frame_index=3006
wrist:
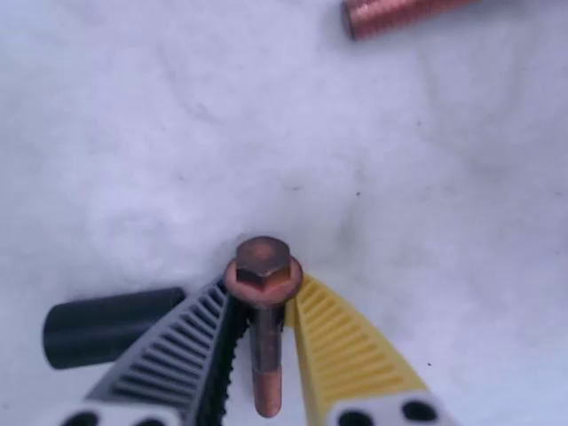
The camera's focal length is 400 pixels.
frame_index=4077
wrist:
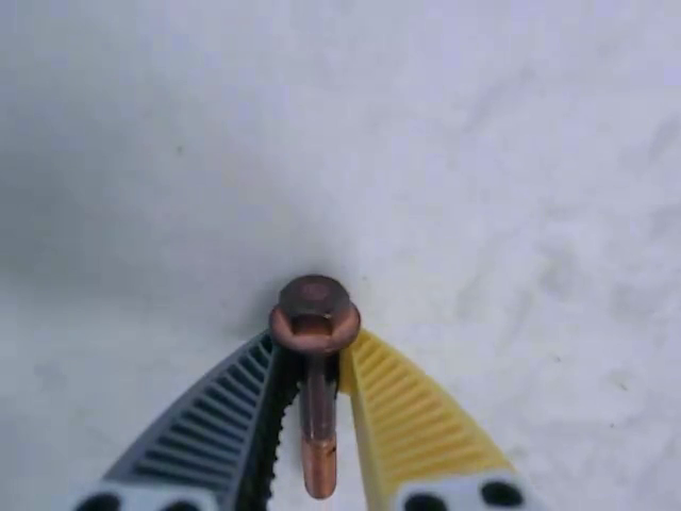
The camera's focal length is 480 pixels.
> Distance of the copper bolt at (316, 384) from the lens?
11.4 cm
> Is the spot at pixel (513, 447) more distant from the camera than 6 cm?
yep
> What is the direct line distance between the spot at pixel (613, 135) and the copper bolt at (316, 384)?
8.6 cm
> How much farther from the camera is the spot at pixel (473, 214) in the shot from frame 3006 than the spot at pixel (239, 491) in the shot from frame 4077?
3.3 cm
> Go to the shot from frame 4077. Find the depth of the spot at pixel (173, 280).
11.8 cm
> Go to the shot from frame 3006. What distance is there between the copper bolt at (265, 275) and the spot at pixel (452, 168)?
5.6 cm
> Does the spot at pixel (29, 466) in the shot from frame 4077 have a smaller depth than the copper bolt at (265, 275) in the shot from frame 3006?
nope
